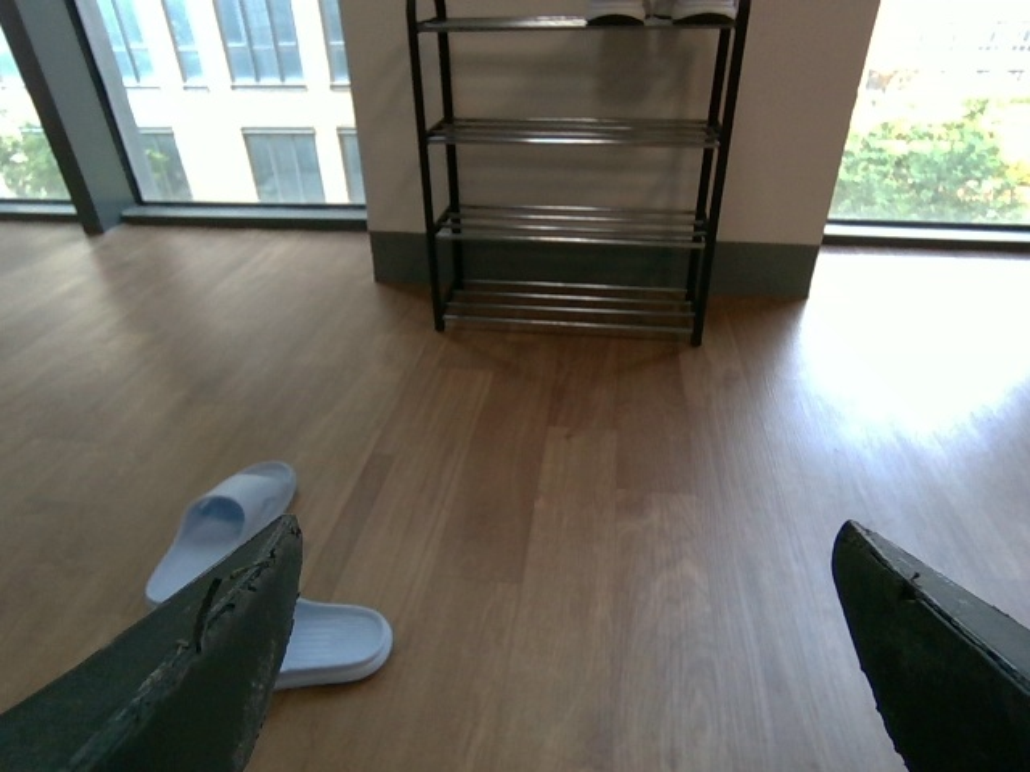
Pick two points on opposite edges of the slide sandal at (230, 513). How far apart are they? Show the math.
Physical size ≈ 19.8 cm
Edge pixels: (156, 567), (292, 470)
Apparent size = √((292 - 156)² + (567 - 470)²) = 167 px
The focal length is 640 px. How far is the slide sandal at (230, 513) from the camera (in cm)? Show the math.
Distance from the camera = focal length × physical size / apparent size = 640 × 19.8 / 167 = 75.9 cm
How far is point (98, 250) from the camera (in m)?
1.597
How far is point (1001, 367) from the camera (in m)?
1.122
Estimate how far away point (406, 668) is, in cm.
65.2
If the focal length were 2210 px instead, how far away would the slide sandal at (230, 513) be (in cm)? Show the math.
Distance from the camera = focal length × physical size / apparent size = 2210 × 19.8 / 167 = 262.0 cm
